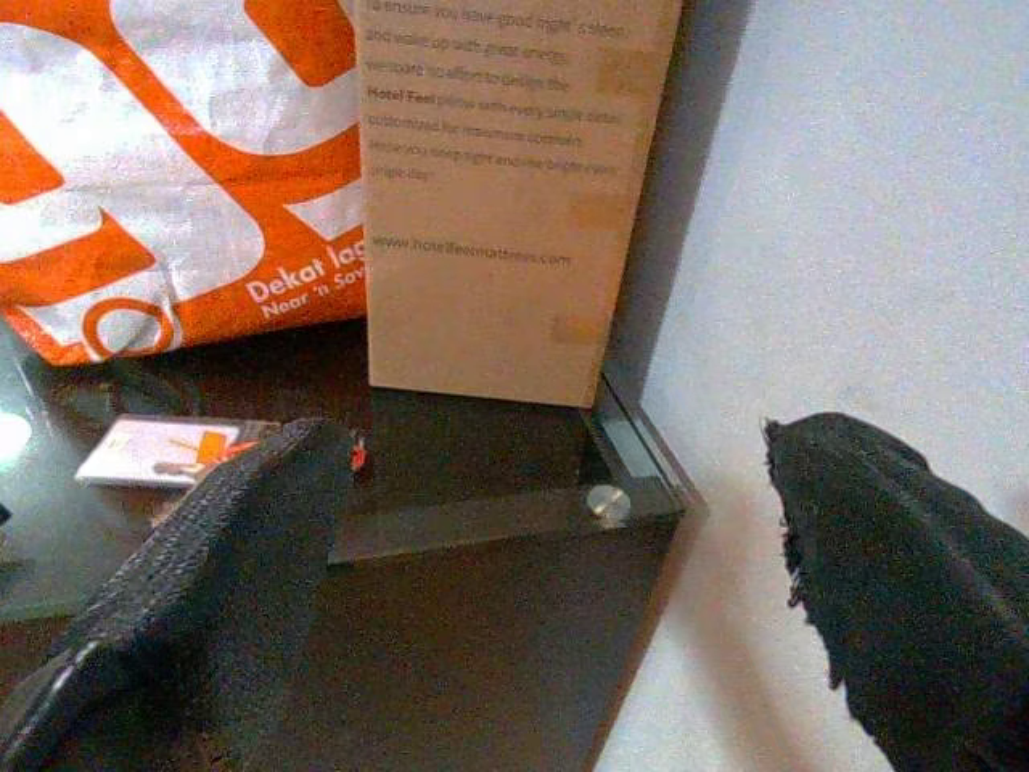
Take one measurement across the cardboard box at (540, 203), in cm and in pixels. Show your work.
True size ≈ 15.4 cm
Endpoints: (365, 203), (635, 203)
Size in the image = 635 − 365 = 270 px
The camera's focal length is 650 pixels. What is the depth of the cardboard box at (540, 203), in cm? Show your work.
Depth = focal length × true size / size in the image = 650 × 15.4 / 270 = 37.1 cm
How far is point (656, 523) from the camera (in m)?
0.403
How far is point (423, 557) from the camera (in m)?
0.360
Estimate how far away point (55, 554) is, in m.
0.329
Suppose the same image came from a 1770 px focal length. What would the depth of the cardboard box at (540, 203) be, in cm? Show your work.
Depth = focal length × true size / size in the image = 1770 × 15.4 / 270 = 101.0 cm
